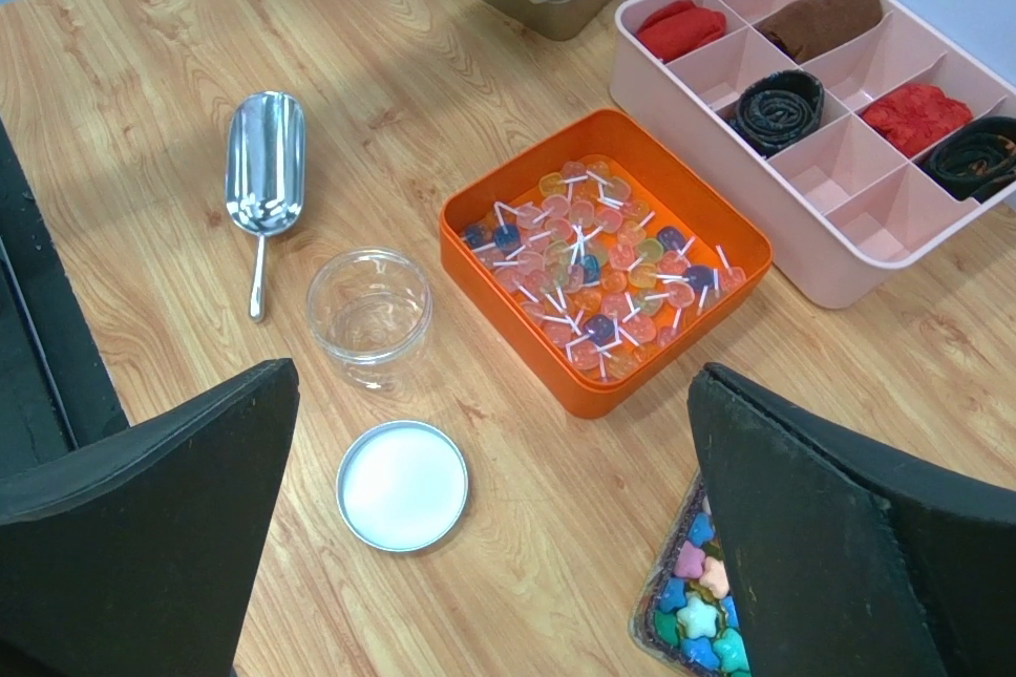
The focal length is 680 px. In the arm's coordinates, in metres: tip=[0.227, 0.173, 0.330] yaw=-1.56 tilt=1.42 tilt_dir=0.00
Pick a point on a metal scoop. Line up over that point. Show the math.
Metal scoop: pixel (265, 169)
Spot straight below the gripper: (453, 588)
Gap right in the image ≈ -0.152 m
Gap up in the image ≈ 0.282 m
Image right, in the arm's axes = (cos(yaw), sin(yaw)) = (cos(-1.56), sin(-1.56)) = (0.011, -1.000)
Image up, in the arm's axes = (-sin(yaw), cos(yaw)) = (1.000, 0.011)
Move = gap right × image right + gap up × image up = -0.152 × (0.011, -1.000) + 0.282 × (1.000, 0.011) = (0.280, 0.155) m
New position = tip + move = (0.227, 0.173) + (0.280, 0.155) = (0.507, 0.328) m
Distance to move = √(0.280² + 0.155²) = 0.320 m
Lined up to begin with (within 0.02 m)? 0.320 ≥ 0.02, so no
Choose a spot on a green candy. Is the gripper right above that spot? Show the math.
Green candy: pixel (665, 623)
Spot straight below the gripper: (453, 588)
Gap right in the image ≈ 0.127 m
Gap up in the image ≈ -0.021 m
Image right, in the arm's axes = (cos(yaw), sin(yaw)) = (cos(-1.56), sin(-1.56)) = (0.011, -1.000)
Image up, in the arm's axes = (-sin(yaw), cos(yaw)) = (1.000, 0.011)
Move = gap right × image right + gap up × image up = 0.127 × (0.011, -1.000) + (-0.021) × (1.000, 0.011) = (-0.020, -0.127) m
New position = tip + move = (0.227, 0.173) + (-0.020, -0.127) = (0.207, 0.046) m
Distance to move = √((-0.020)² + (-0.127)²) = 0.129 m
Lined up (within 0.02 m)? 0.129 ≥ 0.02, so no
